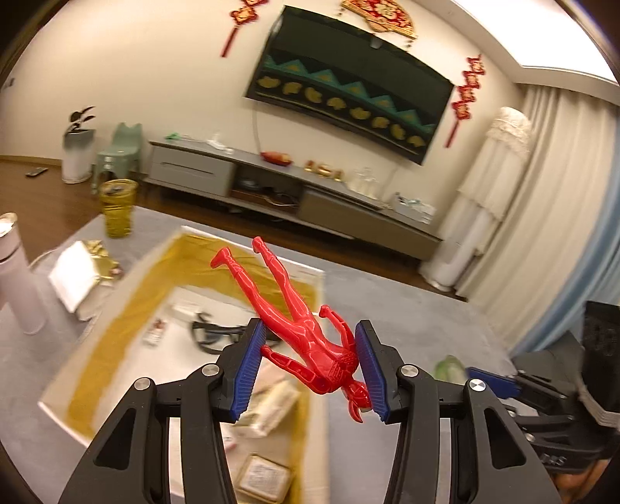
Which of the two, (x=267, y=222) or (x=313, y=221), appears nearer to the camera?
(x=313, y=221)

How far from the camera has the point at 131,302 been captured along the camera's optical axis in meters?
0.218

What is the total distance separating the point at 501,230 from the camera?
4.984 ft

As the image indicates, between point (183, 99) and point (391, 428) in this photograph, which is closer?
point (391, 428)

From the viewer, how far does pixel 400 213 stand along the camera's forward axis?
1783 mm

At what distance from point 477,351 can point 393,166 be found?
5.224 feet

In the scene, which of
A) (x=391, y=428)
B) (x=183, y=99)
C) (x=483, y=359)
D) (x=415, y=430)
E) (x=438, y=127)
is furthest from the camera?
(x=438, y=127)

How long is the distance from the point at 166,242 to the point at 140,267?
2.44 inches

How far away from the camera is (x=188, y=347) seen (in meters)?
0.285

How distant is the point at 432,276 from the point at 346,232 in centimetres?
92.1

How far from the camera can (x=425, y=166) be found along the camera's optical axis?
5.668 feet

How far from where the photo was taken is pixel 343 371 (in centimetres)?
10.8

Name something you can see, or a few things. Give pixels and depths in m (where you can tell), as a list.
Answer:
- gold packet (104, 263): 0.266 m
- yellow glass (116, 207)
- white box (186, 232): 0.312 m
- white bottle (15, 271)
- roll (447, 366): 0.151 m

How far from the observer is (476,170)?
147.3 centimetres

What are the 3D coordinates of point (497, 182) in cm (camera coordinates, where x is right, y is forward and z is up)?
(145.5, 134.2, 61.8)

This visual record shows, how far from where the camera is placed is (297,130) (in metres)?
1.540

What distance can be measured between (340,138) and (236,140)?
30.36 inches

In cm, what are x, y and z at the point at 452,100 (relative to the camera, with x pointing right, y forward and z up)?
(120.8, 139.0, 135.9)
